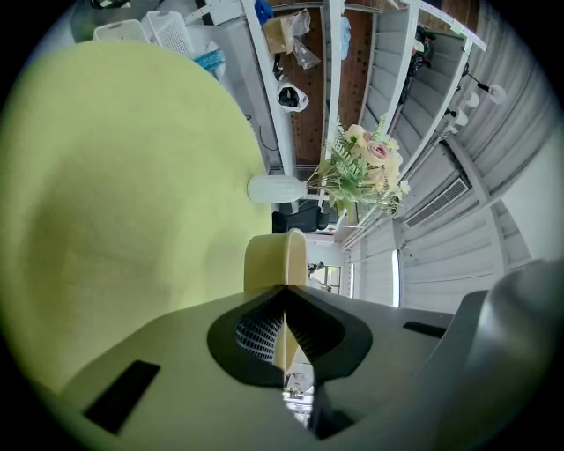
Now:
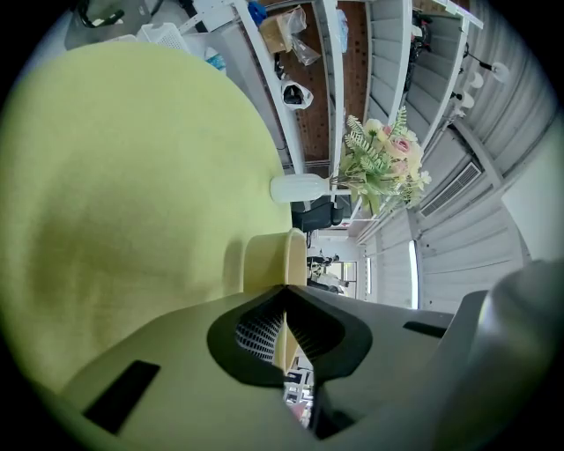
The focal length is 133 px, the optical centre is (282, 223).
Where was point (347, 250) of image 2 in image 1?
[332, 255]
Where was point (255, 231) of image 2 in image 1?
[226, 229]
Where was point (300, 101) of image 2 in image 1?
[296, 104]
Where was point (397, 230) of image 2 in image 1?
[381, 238]
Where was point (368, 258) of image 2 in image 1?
[352, 264]
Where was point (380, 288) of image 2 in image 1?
[362, 294]
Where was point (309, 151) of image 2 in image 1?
[301, 155]
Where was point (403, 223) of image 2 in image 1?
[387, 232]
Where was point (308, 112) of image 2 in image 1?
[303, 115]
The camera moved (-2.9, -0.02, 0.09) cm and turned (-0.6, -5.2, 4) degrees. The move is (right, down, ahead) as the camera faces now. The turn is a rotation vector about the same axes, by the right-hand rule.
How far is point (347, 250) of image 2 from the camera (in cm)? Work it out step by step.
Same point in image 1: (332, 255)
Lens distortion: small
Corrected for the turn = (332, 255) rotated by (0.6, 5.2, -4) degrees = (348, 251)
Parallax in x = 348 − 347 = 1 px, too small to triangulate
Depth by eye ≈ 483.3 cm
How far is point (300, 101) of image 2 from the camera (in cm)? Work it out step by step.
Same point in image 1: (296, 104)
Lens distortion: too large to triangulate
Depth by eye ≈ 84.0 cm
